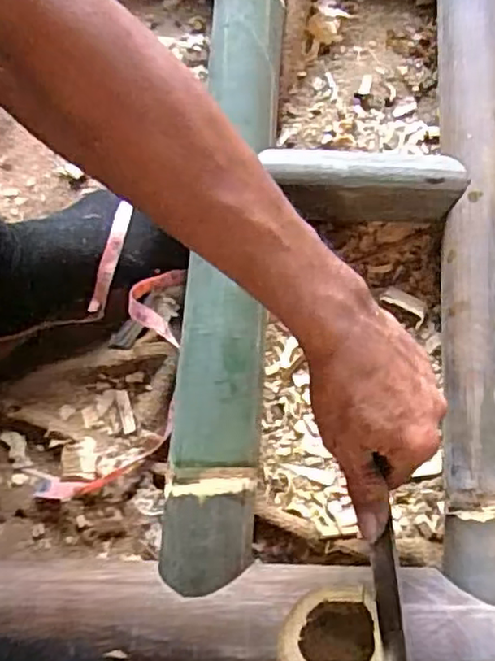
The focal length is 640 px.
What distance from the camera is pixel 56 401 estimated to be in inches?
22.28

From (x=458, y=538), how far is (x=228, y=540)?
0.160m

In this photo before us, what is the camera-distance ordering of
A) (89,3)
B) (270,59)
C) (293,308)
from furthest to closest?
1. (270,59)
2. (293,308)
3. (89,3)

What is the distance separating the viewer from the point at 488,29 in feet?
1.628

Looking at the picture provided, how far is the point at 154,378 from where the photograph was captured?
544 mm

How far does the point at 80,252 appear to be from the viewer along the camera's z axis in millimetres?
526

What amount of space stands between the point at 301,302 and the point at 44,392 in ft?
0.945

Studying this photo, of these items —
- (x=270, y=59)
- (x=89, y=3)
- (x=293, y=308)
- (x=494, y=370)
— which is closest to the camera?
(x=89, y=3)

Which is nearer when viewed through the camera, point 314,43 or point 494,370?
point 494,370

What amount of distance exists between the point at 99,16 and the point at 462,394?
337 millimetres

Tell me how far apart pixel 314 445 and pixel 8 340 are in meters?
0.261

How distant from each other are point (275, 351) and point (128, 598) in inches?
8.11

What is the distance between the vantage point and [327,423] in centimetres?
39.3

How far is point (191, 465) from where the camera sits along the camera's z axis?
47.2 cm

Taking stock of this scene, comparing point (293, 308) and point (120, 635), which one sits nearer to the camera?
point (293, 308)

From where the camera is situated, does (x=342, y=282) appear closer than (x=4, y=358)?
Yes

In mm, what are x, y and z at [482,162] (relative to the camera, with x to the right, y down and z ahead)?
(187, -135, 476)

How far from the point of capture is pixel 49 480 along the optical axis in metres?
0.558

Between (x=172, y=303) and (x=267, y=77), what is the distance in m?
0.209

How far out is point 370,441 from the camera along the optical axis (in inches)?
15.31

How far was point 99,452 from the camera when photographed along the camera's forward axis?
549 millimetres

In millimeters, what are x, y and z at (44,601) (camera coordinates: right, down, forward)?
(-129, 177, 471)

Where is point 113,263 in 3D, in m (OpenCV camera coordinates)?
(-0.102, -0.055, 0.527)
